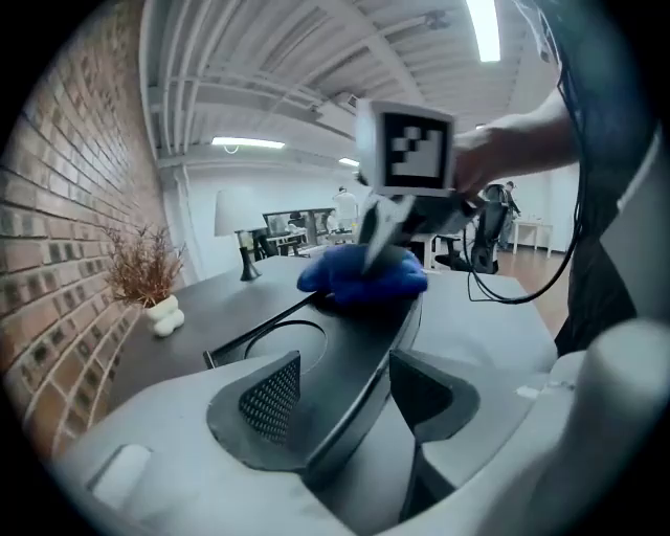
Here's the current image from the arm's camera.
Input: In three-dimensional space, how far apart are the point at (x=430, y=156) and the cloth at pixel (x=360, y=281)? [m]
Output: 0.15 m
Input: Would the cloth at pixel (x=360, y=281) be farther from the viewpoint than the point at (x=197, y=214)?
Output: No
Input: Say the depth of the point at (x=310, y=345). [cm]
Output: 14 cm
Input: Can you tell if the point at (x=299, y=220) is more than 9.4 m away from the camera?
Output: No
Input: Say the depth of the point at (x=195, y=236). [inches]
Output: 96 in
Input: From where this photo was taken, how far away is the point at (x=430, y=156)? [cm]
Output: 8 cm
